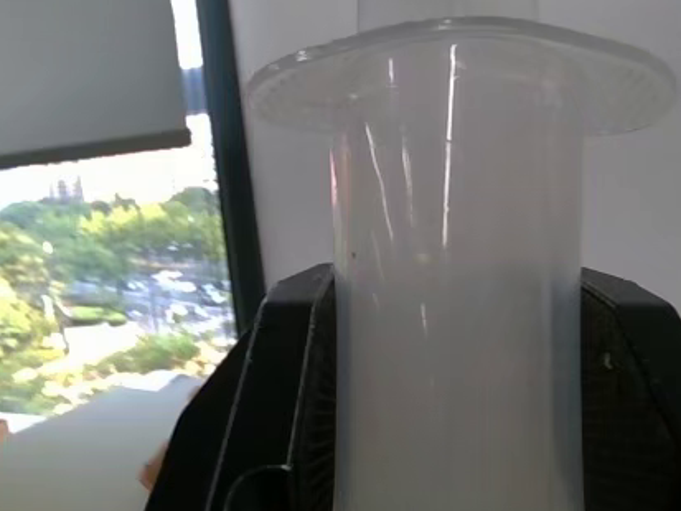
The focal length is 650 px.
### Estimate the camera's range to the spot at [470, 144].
Looking through the camera, the spot at [470, 144] is about 0.079 m away.

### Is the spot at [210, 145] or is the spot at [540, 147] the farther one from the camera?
Of the spot at [210, 145] and the spot at [540, 147], the camera is farther from the spot at [210, 145].

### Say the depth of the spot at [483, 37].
From the viewpoint of this photo, the spot at [483, 37] is 0.076 m away.

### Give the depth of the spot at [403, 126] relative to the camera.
The spot at [403, 126] sits 0.080 m from the camera.

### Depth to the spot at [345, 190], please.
The range from the camera to the spot at [345, 190] is 0.086 m.

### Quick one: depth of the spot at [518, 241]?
The camera is separated from the spot at [518, 241] by 0.080 m.

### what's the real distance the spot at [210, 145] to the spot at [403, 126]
Straight-line distance, the spot at [210, 145] to the spot at [403, 126]: 0.815 m.

